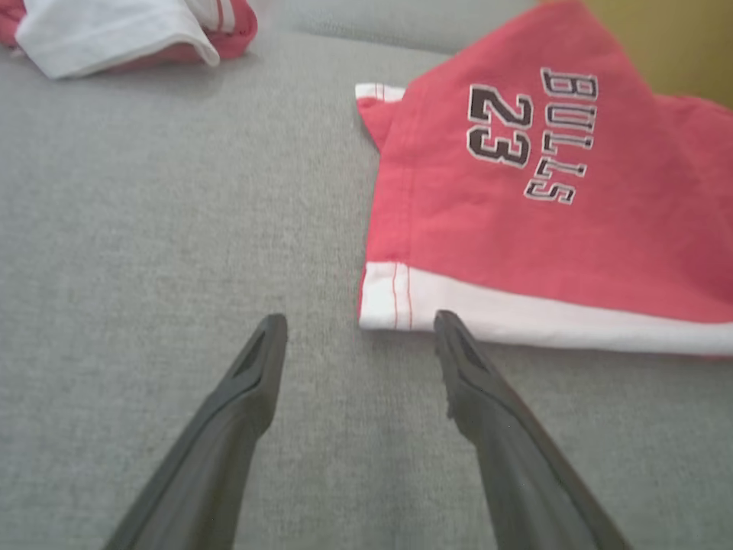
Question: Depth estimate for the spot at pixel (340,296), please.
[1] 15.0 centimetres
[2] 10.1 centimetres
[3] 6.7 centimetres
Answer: 1

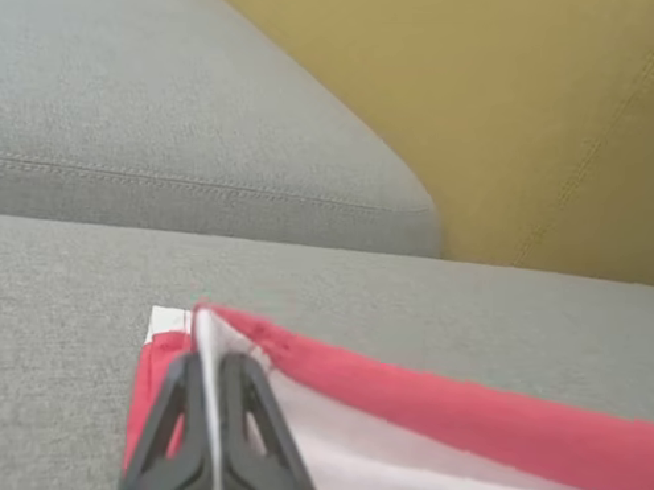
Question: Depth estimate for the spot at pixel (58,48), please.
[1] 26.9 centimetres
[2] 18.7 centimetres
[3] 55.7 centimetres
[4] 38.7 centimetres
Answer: 3

